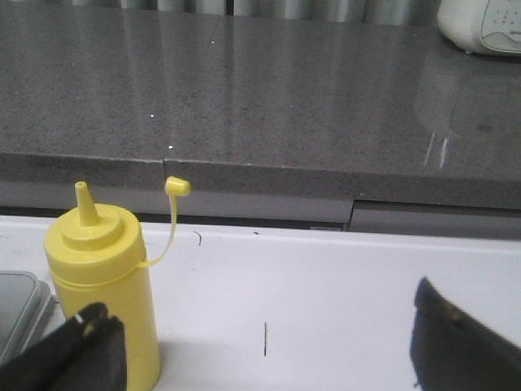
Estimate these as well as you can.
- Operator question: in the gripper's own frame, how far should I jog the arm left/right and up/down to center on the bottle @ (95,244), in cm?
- 10.3 cm to the left and 4.7 cm down.
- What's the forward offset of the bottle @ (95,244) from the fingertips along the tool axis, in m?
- ~0.154 m.
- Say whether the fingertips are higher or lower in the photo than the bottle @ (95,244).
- Lower.
